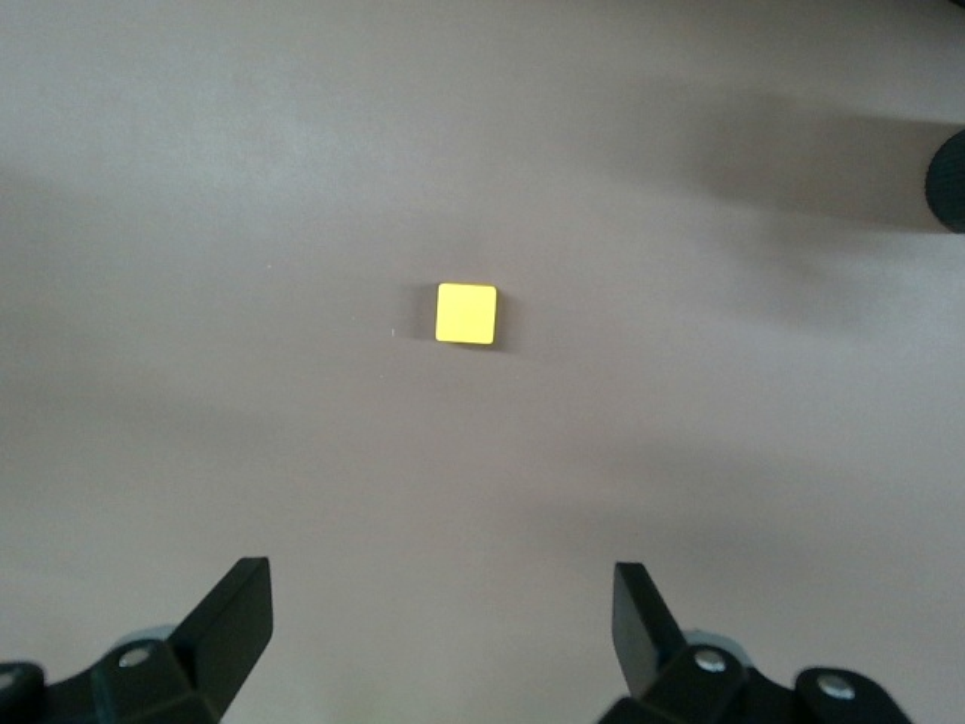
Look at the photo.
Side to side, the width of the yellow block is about 49 millimeters.
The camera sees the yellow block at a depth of 504 millimeters.
